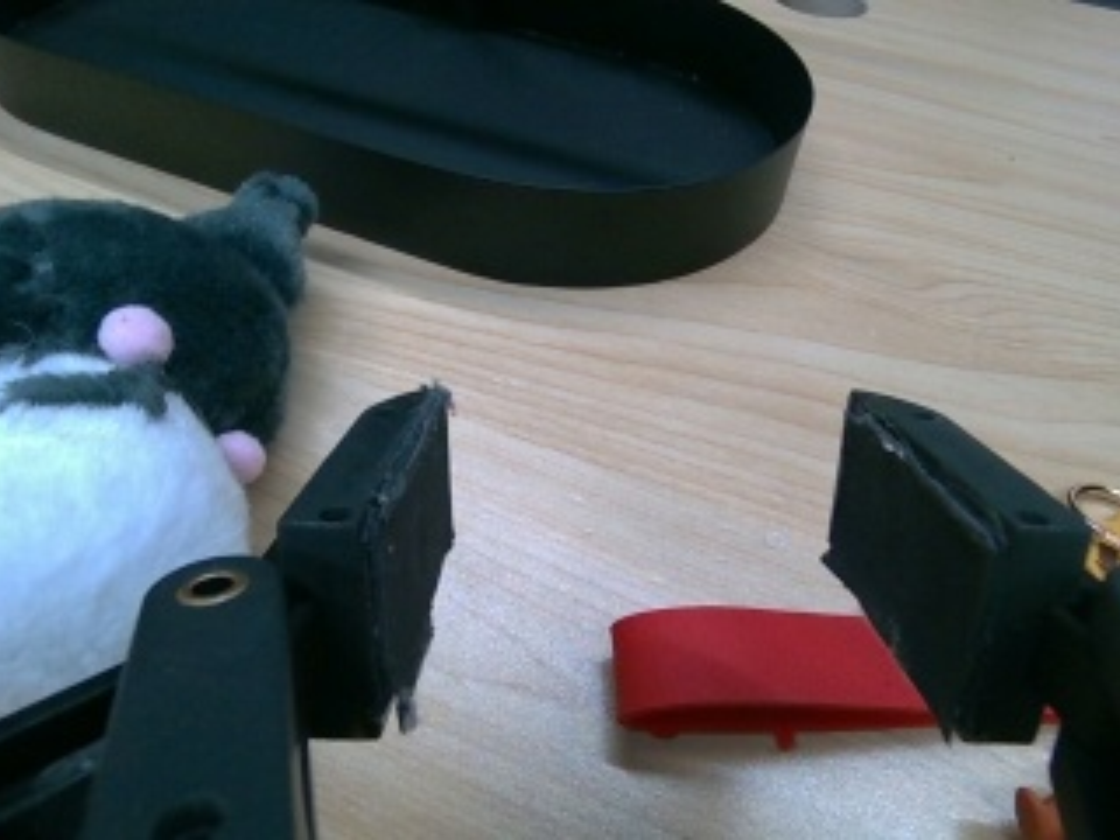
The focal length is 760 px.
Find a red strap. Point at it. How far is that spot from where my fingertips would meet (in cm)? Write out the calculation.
Where the fingertips would meet: at (639, 464), depth ≈ 11.2 cm
Red strap: at (750, 673), depth ≈ 11.9 cm
Ahead = object depth - fingertip depth = 11.9 - 11.2 = 0.7 cm
Right of the fingertips ≈ 1.8 cm
Down from the fingertips ≈ 3.3 cm
Total distance = √(ahead² + right² + down²) = √(0.7² + 1.8² + 3.3²) = 3.8 cm
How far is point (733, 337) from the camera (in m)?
0.20
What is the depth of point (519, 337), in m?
0.19
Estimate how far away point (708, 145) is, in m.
0.26
